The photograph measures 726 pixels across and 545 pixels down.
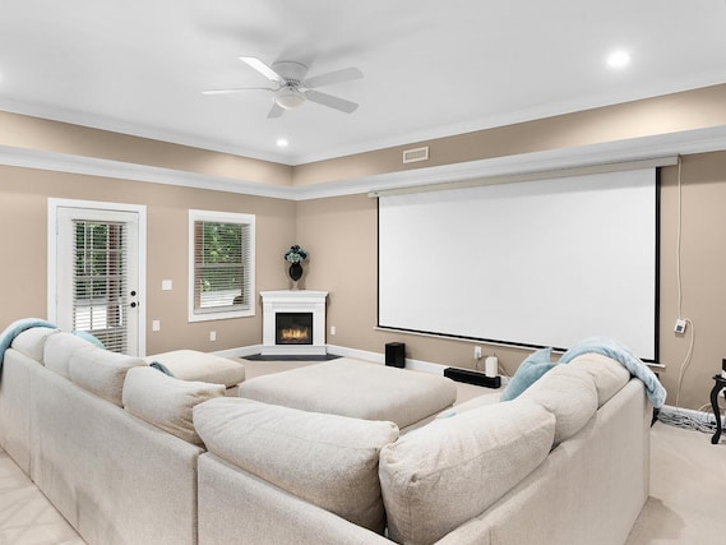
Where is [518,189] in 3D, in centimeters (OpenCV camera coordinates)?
(172, -92, 510)

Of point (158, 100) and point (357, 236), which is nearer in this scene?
point (158, 100)

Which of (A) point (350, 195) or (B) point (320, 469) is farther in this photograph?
(A) point (350, 195)

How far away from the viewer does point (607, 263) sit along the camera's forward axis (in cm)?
451

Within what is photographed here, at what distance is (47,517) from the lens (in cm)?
243

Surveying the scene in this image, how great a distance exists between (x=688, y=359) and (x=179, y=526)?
439 centimetres

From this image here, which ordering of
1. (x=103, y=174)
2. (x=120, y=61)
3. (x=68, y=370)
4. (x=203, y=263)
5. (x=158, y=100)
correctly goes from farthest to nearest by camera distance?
(x=203, y=263) → (x=103, y=174) → (x=158, y=100) → (x=120, y=61) → (x=68, y=370)

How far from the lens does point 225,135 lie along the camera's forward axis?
557 centimetres

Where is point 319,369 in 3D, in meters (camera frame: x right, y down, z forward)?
(-0.37, 0.81, 3.85)

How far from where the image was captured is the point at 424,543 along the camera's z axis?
3.51 feet

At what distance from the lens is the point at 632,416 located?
2256 mm

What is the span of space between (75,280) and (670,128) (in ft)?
19.6

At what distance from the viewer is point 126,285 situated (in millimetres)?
5456

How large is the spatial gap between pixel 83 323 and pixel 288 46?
388 centimetres

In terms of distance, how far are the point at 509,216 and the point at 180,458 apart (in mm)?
4448

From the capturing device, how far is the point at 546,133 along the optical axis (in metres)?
4.45

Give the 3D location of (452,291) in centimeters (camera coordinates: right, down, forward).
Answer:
(109, 24, 564)

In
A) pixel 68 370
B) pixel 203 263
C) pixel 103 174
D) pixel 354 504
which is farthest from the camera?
pixel 203 263

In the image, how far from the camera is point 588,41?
313 cm

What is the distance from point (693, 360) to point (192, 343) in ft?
18.3

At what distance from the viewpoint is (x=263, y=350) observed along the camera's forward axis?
6700mm

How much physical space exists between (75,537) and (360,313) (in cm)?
461

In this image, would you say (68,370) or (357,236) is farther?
(357,236)
